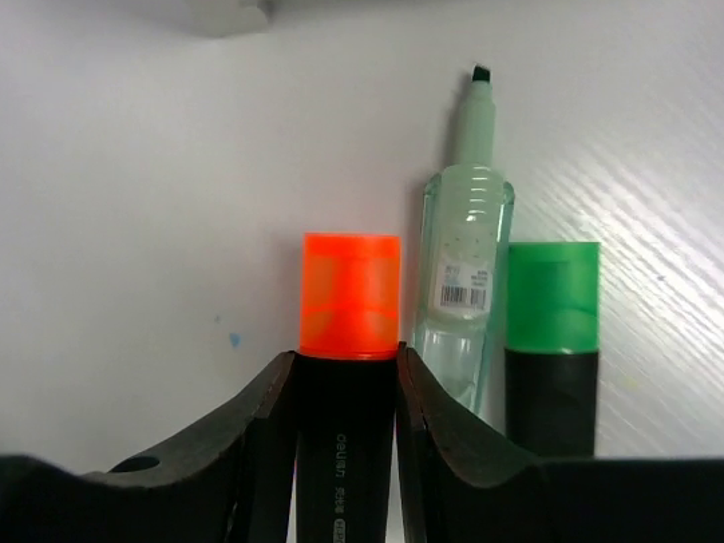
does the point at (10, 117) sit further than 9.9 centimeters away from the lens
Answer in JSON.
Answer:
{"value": true}
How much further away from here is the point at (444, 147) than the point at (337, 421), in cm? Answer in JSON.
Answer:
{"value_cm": 3.8}
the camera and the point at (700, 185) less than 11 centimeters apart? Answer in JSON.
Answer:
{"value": false}
